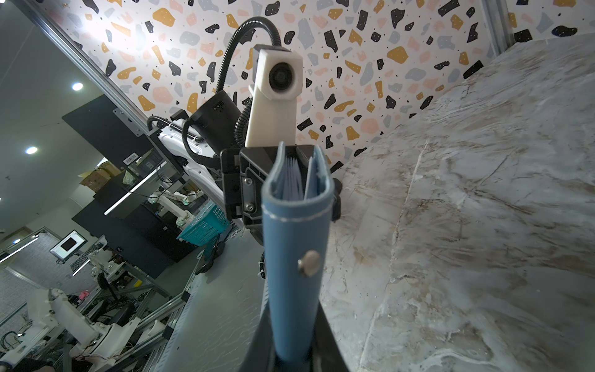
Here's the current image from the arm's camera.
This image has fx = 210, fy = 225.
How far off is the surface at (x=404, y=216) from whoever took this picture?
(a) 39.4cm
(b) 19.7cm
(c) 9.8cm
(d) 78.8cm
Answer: a
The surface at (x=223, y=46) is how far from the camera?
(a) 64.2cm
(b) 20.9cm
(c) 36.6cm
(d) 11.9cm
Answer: a
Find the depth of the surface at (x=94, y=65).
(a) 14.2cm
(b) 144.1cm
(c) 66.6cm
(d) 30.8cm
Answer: c
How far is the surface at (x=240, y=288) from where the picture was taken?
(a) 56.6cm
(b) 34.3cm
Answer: a
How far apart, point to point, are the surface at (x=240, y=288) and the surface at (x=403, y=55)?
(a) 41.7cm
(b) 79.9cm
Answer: b
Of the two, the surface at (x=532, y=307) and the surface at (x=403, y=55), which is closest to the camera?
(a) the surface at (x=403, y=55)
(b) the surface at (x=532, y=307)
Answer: b
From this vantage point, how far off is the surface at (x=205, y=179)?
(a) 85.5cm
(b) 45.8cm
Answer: b
